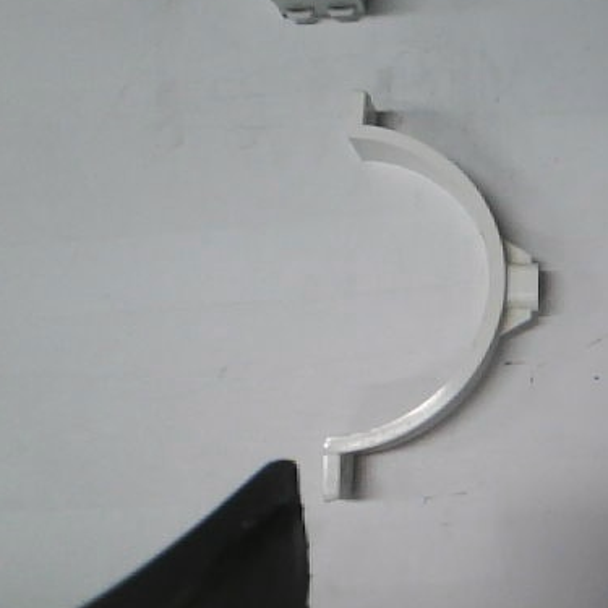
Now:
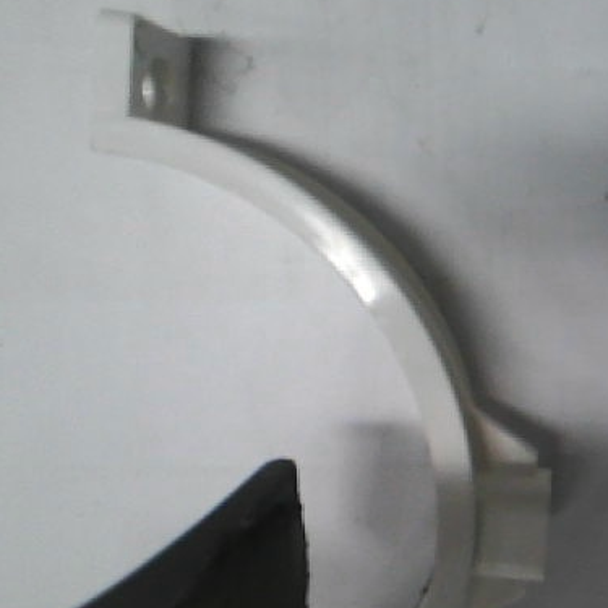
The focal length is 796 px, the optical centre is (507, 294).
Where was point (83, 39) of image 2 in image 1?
[331, 115]
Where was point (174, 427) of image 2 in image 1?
[365, 272]
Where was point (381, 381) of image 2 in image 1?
[460, 246]
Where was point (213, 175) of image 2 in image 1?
[394, 144]
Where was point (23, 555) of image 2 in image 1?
[292, 336]
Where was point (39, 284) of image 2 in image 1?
[307, 214]
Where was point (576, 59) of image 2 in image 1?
[539, 107]
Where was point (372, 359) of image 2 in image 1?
[455, 236]
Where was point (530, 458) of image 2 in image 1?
[529, 258]
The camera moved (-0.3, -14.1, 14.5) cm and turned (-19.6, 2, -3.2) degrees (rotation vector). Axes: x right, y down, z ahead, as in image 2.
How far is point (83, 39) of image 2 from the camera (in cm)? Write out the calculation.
Match in image 1: (331, 115)
Lens distortion: small
With the camera's turn undone = (331, 115) rotated by (19.6, -2, 3.2) degrees = (292, -225)
Disparity in y = -225 - 39 = -264 px
Pixels from centre = -225 - 294 = -519 px
Depth = (focal length × move down - pixels from centre × move ahead) / disparity = (796 × (-14.1) - (-519) × 14.5) / (-264) = (-11223.6 - (-7525.5)) / (-264) = -3698.1 / (-264) = 14.0 cm
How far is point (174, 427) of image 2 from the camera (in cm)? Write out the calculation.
Match in image 1: (365, 272)
Lens distortion: small
With the camera's turn undone = (365, 272) rotated by (19.6, -2, 3.2) degrees = (334, -25)
Disparity in y = -25 - 427 = -452 px
Pixels from centre = -25 - 294 = -319 px
Depth = (focal length × move down - pixels from centre × move ahead) / disparity = (796 × (-14.1) - (-319) × 14.5) / (-452) = (-11223.6 - (-4625.5)) / (-452) = -6598.1 / (-452) = 14.6 cm
